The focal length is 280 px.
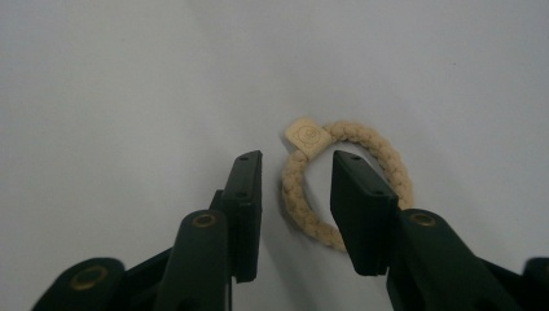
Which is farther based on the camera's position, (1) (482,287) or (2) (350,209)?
(2) (350,209)

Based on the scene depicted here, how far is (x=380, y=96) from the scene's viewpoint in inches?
5.27

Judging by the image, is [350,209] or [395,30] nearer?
[350,209]

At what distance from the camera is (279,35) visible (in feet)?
0.45

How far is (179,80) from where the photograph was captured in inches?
5.01

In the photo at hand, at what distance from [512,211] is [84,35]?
21.0cm

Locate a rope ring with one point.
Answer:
[295,191]

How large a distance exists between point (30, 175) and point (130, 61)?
0.06 metres

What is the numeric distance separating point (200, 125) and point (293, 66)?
5.2 centimetres

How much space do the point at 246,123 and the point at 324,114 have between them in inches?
1.40

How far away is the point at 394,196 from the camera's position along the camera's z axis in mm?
69

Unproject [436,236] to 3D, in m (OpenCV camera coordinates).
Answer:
(0.035, 0.018, 0.061)

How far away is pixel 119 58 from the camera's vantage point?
0.13m

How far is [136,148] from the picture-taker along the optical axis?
0.12 m

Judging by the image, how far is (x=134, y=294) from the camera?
0.191 ft

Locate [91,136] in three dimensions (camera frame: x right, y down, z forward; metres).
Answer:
(-0.077, -0.008, 0.118)

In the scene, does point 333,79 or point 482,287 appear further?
point 333,79

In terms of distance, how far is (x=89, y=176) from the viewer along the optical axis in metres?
0.11
